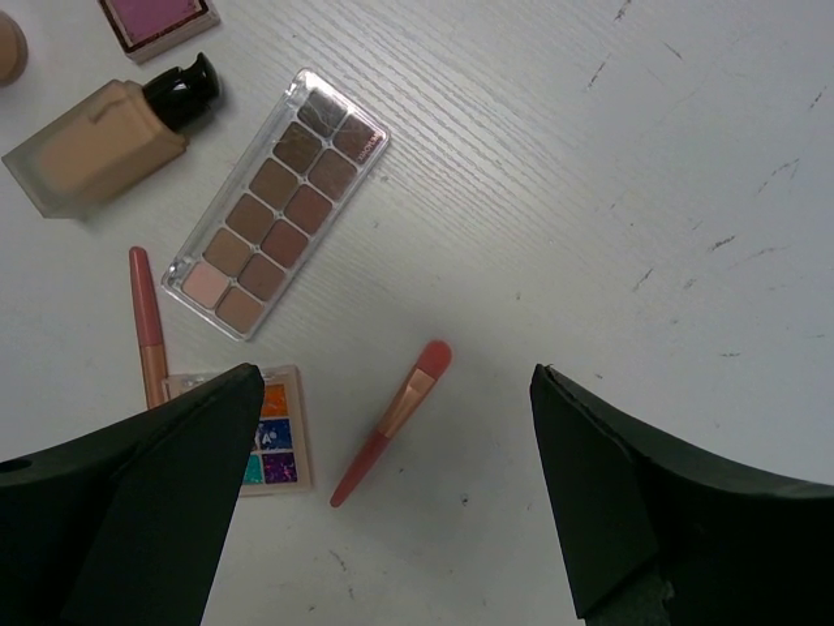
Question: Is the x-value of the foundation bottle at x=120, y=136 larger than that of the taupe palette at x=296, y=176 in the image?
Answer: no

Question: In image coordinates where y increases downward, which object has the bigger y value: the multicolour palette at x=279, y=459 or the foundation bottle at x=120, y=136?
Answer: the multicolour palette

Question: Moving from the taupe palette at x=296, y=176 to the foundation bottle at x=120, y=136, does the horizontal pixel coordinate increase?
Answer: no

